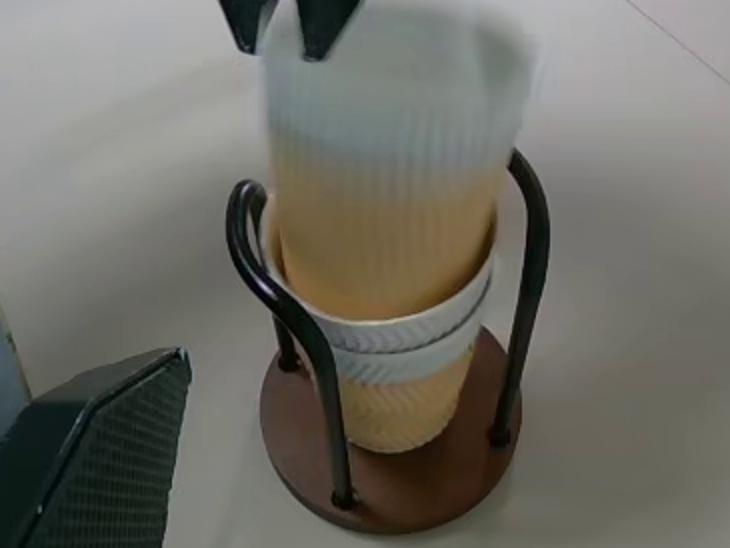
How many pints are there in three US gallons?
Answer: There are 24 US pints in three US gallons.
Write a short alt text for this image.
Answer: Stacked two-tone cups in a holder with black rods and a round brown base.
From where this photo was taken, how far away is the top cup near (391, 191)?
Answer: 18.5 centimetres
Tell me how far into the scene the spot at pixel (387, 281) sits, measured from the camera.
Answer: 20.9 centimetres
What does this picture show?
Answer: A blurry ribbed cup in pale blue-grey and tan sits above other stacked cups in a holder with black bent rods and a round brown base, on a pale surface with dark gripper parts at the edges.
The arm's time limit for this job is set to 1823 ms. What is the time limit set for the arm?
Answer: 1823 ms
